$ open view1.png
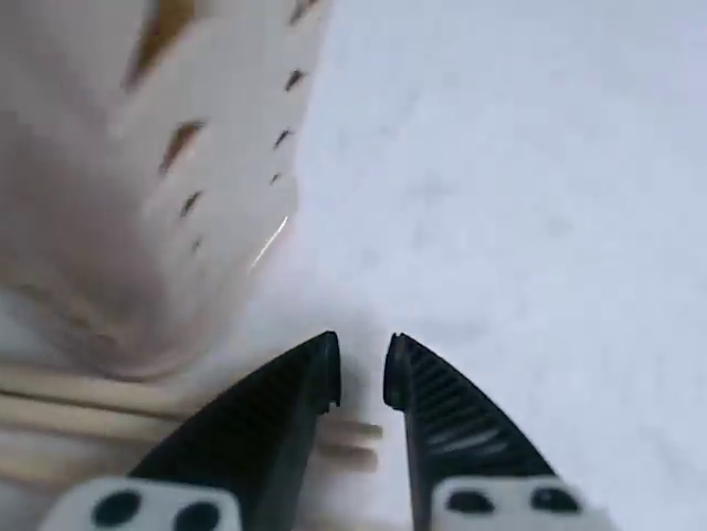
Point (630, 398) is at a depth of 155 millimetres.
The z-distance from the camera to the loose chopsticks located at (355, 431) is 134 millimetres.
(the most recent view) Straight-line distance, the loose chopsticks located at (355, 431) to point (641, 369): 94 millimetres.
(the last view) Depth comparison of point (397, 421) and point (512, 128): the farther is point (512, 128).
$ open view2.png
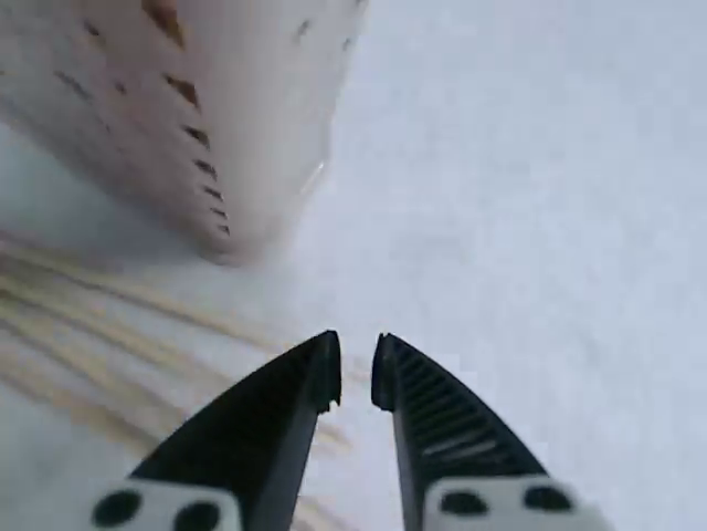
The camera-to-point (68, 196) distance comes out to 184 millimetres.
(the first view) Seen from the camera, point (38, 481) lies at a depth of 114 millimetres.
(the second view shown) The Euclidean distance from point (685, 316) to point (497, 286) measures 93 millimetres.
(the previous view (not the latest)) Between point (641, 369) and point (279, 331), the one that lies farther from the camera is point (641, 369).
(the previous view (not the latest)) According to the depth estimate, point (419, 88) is 174 millimetres from the camera.
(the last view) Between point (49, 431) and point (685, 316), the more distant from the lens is point (685, 316).
